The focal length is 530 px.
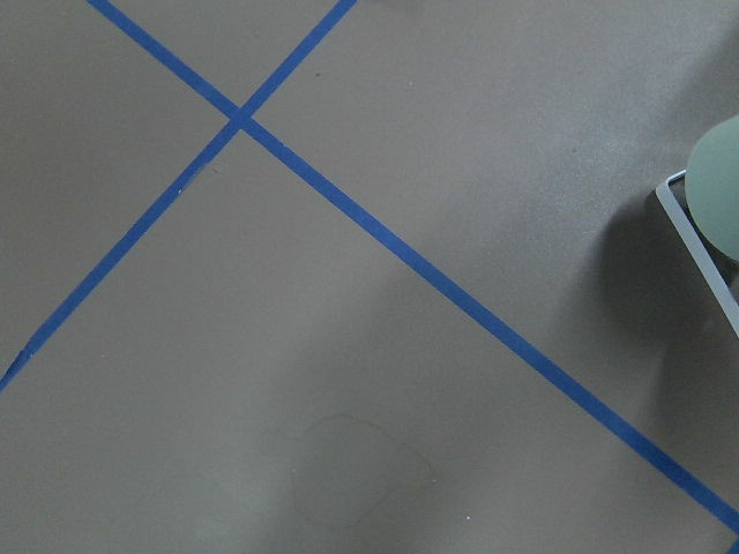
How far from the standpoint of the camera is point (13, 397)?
0.345 metres

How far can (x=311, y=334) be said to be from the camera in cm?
33.5

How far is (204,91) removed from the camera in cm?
36.6

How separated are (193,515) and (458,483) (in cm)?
16.2

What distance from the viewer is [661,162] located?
332 millimetres

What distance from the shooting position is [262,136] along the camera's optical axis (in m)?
0.358

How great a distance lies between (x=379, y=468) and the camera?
1.048ft

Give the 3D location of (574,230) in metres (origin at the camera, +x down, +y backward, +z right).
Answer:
(-0.028, -0.330, 0.127)

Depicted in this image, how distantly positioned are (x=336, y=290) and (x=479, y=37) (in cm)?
19.3

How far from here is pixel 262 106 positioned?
361 mm

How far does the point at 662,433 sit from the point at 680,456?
0.016 metres

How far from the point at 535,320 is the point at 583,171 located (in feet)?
0.326

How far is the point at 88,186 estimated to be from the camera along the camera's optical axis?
1.190 ft

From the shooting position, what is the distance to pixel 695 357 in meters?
0.313

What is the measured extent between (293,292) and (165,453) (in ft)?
0.418

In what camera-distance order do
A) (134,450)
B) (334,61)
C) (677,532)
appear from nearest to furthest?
(677,532)
(134,450)
(334,61)

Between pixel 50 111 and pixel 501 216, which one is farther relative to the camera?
pixel 50 111

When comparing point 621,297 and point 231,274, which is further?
point 231,274

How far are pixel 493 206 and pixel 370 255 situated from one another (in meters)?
0.084

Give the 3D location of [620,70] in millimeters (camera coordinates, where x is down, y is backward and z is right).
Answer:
(-132, -343, 162)

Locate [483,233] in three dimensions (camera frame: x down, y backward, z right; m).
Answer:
(-0.026, -0.335, 0.071)

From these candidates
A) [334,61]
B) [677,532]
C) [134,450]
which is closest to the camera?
[677,532]
